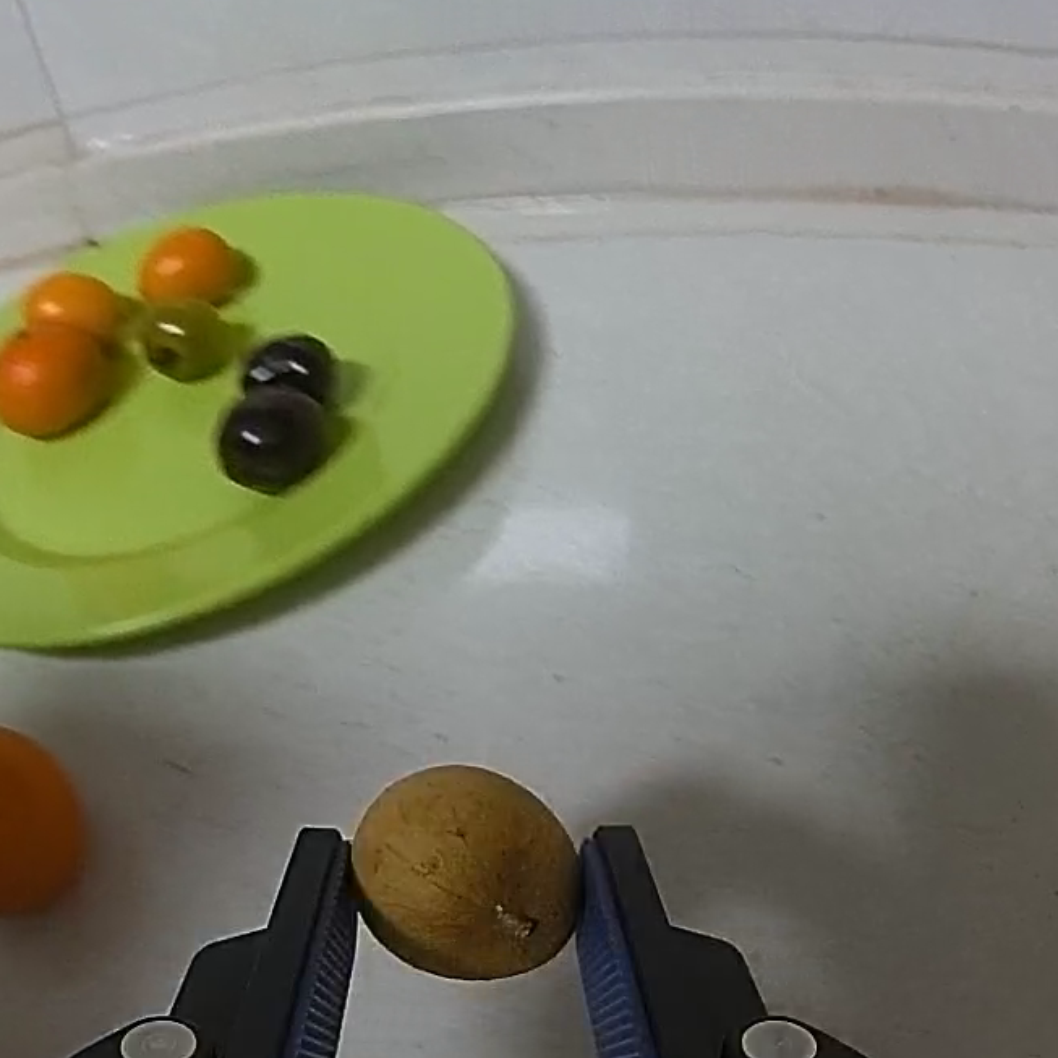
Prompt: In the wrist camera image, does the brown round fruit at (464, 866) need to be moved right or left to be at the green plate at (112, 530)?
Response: left

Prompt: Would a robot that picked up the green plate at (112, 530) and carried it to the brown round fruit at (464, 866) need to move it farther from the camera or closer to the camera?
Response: closer

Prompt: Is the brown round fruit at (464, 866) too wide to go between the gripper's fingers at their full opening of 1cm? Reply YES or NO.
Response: YES

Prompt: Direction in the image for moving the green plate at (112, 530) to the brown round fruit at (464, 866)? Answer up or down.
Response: down

